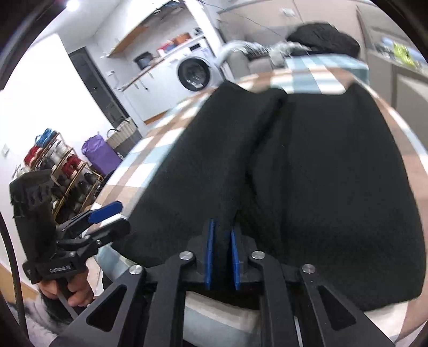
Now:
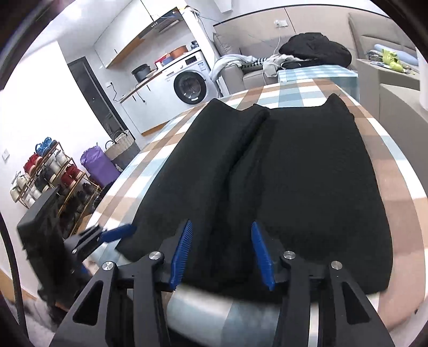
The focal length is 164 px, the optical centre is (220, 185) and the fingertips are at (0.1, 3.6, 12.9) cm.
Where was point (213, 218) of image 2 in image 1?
[234, 212]
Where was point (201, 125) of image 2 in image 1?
[212, 109]
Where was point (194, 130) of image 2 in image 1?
[204, 113]
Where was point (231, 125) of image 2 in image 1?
[245, 108]
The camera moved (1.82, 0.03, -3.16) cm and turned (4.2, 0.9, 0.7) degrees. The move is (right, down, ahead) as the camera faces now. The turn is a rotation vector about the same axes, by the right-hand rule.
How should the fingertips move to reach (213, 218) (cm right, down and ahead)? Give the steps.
Match in image 1: (234, 212)
Lens distortion: small
Corrected for the turn = (234, 212) rotated by (-4.2, -0.9, -0.7) degrees = (232, 224)
Parallax in x = 232 − 213 = 19 px
Pixels from centre = 232 − 220 = 12 px
Depth = (focal length × move right − pixels from centre × move ahead) / parallax = (164 × 1.82 − 12 × (-3.16)) / 19 = (298.48 − (-37.92)) / 19 = 336.4 / 19 = 17.7 cm
Right of the camera = (x − centre x) × depth / focal length = (213 − 220) × 17.7 / 164 = -0.8 cm
Down from the camera = (y − centre y) × depth / focal length = (218 − 185) × 17.7 / 164 = 3.6 cm
Offset = (right, down, depth) − fingertips = (-0.8, 3.6, 17.7) − (0.1, 3.6, 12.9) = (-0.9, 0.0, 4.8) cm
Would closing now pinch that exact spot? no
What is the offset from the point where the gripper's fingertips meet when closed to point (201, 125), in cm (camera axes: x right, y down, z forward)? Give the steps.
Match in image 1: (212, 109)
Lens distortion: small
Corrected for the turn = (212, 109) rotated by (-4.2, -0.9, -0.7) degrees = (209, 123)
Parallax in x = 209 − 201 = 8 px, too small to triangulate
Depth by eye ≈ 27.2 cm
Right of the camera ≈ -3.3 cm
Down from the camera ≈ -10.4 cm
Offset = (right, down, depth) − fingertips = (-3.3, -10.4, 27.2) − (0.1, 3.6, 12.9) = (-3.4, -14.0, 14.3) cm
Would closing now pinch that exact spot? no
